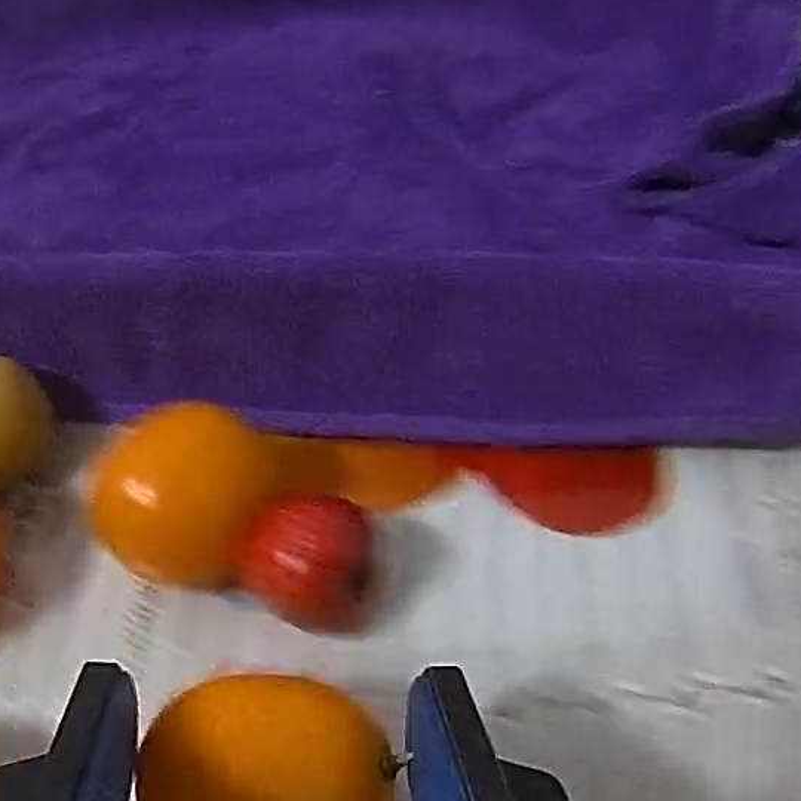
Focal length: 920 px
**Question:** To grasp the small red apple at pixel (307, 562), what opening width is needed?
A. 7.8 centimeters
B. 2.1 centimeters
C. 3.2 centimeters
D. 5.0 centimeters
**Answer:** B

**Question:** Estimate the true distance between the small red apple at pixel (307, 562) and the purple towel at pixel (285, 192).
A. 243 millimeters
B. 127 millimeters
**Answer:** B

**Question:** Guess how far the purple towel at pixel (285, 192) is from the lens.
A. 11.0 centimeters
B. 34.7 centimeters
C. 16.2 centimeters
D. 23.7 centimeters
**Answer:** D

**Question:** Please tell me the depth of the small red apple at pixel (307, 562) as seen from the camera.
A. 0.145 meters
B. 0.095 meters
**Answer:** A

